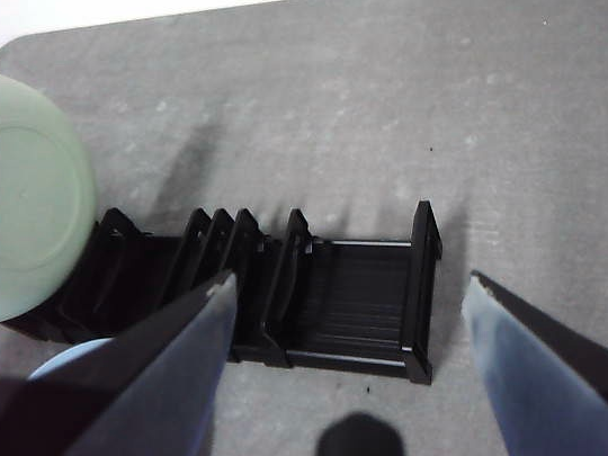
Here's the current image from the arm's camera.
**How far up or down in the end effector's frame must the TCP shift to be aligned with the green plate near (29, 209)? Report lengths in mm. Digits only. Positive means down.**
81

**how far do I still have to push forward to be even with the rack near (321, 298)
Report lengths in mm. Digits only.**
261

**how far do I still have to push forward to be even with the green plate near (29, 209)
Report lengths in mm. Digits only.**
231

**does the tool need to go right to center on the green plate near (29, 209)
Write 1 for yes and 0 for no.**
0

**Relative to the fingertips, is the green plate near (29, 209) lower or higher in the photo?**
higher

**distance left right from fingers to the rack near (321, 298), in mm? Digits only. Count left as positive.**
26

